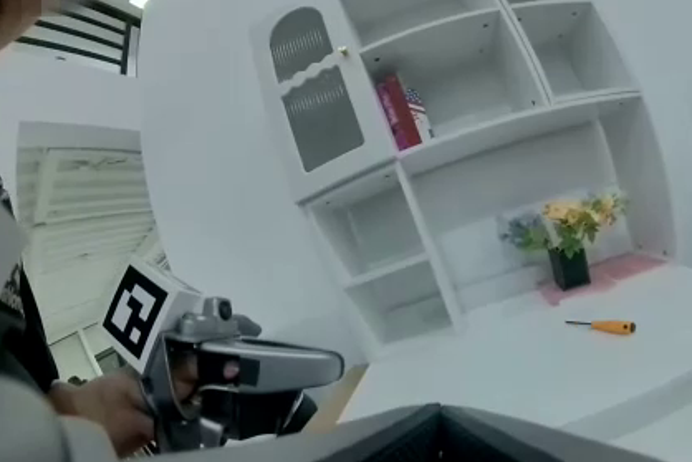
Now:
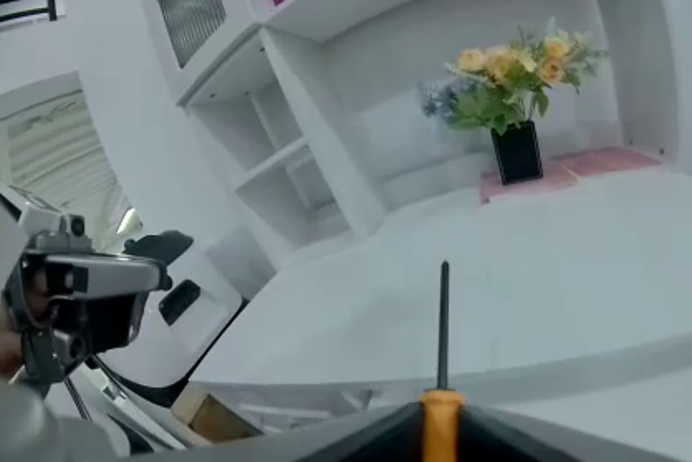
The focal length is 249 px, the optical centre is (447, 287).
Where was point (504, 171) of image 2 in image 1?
[563, 281]
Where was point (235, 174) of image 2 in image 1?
[343, 274]
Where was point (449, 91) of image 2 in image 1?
[517, 223]
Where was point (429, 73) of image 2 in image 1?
[500, 205]
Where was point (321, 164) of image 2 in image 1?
[438, 276]
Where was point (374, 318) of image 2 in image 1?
[532, 388]
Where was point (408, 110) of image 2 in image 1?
[481, 233]
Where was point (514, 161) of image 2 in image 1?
[570, 274]
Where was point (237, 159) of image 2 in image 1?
[341, 260]
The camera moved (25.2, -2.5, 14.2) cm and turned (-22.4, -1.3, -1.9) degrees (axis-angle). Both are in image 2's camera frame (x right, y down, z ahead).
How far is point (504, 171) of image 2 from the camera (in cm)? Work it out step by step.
Match in image 1: (563, 281)
Lens distortion: too large to triangulate
Depth by eye: about 50.5 cm
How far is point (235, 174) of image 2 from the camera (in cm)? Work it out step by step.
Match in image 1: (343, 274)
Lens distortion: too large to triangulate
Depth by eye: about 49.1 cm
